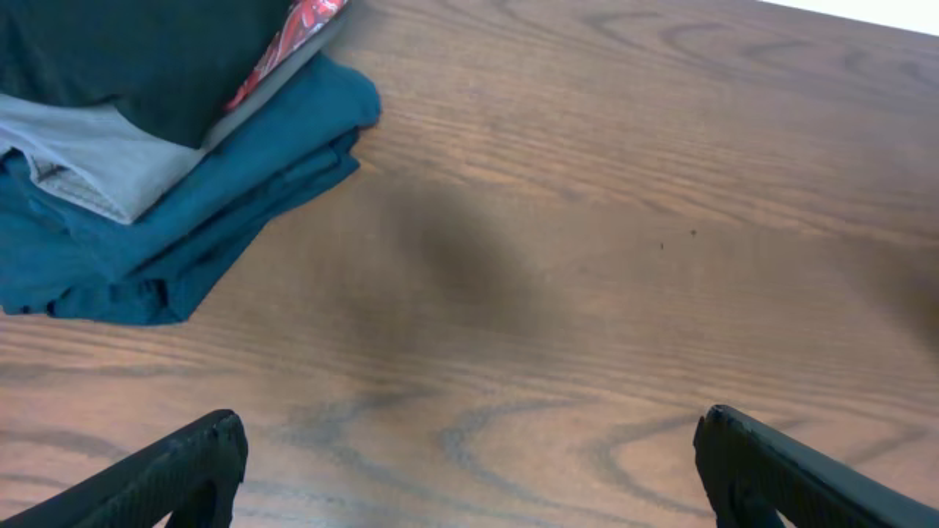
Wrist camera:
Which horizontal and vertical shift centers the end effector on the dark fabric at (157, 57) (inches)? left by 7, up by 2
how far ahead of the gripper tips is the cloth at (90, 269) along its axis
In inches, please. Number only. 8
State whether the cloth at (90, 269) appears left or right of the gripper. left
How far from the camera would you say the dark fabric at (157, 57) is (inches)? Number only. 10
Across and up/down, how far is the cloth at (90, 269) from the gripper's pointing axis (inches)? left by 10, down by 3
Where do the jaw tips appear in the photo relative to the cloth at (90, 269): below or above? below
